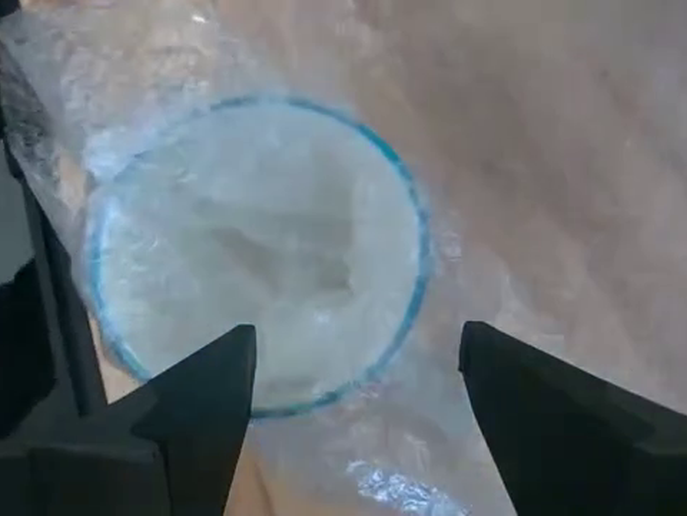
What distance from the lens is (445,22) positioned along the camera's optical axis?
0.908 ft

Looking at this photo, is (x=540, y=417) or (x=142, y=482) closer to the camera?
(x=142, y=482)

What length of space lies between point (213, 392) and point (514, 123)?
0.768ft

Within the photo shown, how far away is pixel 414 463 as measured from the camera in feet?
0.661

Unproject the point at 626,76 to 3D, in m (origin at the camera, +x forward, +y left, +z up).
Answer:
(0.265, -0.155, 0.100)

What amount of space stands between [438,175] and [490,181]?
0.026 meters

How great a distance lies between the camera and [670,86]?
26.3 cm

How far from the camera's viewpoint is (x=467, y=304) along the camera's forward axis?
0.224 m

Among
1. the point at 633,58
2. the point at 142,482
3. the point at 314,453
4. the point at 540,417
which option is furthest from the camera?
the point at 633,58

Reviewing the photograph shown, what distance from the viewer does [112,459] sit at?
43mm

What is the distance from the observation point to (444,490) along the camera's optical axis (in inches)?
7.80

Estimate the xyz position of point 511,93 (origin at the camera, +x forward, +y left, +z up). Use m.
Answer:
(0.261, -0.092, 0.090)

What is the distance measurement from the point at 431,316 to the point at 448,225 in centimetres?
4.7

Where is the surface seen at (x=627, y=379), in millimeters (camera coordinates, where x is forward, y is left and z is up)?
(214, -126, -54)

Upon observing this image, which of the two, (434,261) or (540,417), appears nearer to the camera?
(540,417)

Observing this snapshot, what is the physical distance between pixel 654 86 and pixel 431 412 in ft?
0.705

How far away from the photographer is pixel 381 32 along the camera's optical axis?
0.900ft

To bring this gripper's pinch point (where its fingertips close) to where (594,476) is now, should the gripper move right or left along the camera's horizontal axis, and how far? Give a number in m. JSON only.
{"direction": "right", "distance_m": 0.032}

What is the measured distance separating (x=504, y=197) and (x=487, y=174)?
0.015 metres

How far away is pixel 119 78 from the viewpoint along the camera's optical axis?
10.13 inches

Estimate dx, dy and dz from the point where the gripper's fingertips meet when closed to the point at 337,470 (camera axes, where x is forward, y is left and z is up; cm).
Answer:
(9.0, 0.6, -7.3)

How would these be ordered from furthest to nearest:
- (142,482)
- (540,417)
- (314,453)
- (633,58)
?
(633,58) > (314,453) > (540,417) > (142,482)

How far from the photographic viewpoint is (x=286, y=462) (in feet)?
0.658

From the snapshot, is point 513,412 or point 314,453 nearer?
point 513,412

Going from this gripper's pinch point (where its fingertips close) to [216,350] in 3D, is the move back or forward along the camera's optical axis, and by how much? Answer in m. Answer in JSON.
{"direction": "back", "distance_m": 0.024}

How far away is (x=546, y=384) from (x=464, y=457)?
144 millimetres

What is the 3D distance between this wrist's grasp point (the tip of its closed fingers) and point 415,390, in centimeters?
11.3
